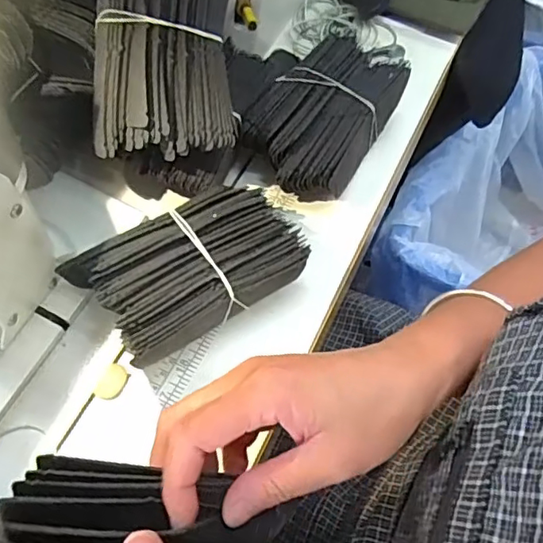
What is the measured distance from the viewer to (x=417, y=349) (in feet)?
0.92

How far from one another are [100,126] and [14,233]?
9.1cm

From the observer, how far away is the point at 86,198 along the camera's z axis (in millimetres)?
407

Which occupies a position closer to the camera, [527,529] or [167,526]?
[527,529]

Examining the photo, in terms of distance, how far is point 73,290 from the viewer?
1.231 feet

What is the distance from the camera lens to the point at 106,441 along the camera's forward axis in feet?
1.11

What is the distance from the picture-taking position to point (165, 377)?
362 millimetres

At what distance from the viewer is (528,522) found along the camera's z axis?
0.624 feet

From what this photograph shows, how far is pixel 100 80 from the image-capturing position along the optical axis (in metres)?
0.35

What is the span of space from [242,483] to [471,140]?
57.5 centimetres

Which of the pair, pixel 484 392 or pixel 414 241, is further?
pixel 414 241

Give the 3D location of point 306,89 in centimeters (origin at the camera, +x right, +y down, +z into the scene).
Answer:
(2.6, -13.8, 42.0)

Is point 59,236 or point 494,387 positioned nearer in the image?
point 494,387

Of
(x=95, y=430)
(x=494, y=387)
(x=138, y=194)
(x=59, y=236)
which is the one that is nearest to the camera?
(x=494, y=387)

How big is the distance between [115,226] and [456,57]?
354mm

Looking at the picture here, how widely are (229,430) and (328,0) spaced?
462 millimetres

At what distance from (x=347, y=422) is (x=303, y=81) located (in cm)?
27.5

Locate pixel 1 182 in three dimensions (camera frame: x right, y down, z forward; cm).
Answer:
(-13.0, -4.3, 26.7)

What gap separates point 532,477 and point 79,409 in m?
0.26

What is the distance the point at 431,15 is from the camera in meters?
0.52

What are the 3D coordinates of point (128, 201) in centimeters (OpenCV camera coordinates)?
(-10.9, -5.4, 42.2)

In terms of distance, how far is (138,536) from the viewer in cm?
22.2

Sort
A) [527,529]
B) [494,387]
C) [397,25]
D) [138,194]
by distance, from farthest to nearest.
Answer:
[397,25] → [138,194] → [494,387] → [527,529]
